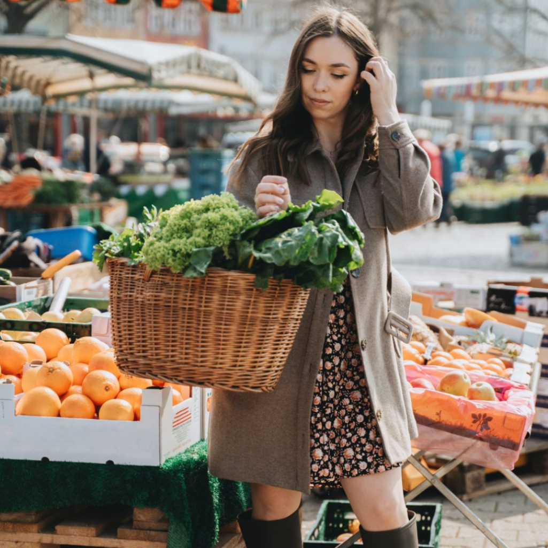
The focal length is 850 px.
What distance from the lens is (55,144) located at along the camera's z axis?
37.1 m

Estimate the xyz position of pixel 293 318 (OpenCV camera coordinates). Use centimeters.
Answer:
(5, 12, 218)

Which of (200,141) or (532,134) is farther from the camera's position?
(532,134)

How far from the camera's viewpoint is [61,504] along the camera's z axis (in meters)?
2.66

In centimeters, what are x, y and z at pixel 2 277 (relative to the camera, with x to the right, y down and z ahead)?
(-142, 2, 445)

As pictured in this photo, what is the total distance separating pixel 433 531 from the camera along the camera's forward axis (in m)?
3.40

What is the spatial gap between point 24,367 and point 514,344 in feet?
8.29

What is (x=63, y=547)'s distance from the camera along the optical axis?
305cm

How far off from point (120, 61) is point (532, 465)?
6205 mm

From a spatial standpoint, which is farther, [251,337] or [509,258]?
[509,258]

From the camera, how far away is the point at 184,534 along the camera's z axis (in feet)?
8.50

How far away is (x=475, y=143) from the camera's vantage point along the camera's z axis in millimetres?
38406

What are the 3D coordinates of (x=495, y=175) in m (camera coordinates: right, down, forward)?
(7.68, -3.40, 29.47)

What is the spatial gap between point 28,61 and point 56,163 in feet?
40.5

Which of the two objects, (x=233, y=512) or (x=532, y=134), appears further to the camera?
(x=532, y=134)

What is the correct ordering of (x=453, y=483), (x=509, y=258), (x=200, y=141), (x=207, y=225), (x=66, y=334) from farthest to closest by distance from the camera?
(x=200, y=141) → (x=509, y=258) → (x=453, y=483) → (x=66, y=334) → (x=207, y=225)

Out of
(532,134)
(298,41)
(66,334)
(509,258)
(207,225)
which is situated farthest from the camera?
(532,134)

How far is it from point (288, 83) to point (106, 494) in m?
1.37

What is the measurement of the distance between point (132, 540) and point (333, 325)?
0.98 m

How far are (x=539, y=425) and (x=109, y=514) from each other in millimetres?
2765

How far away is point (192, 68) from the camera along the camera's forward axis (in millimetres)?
10656

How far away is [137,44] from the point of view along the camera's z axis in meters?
10.9

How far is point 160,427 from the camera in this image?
2572 mm
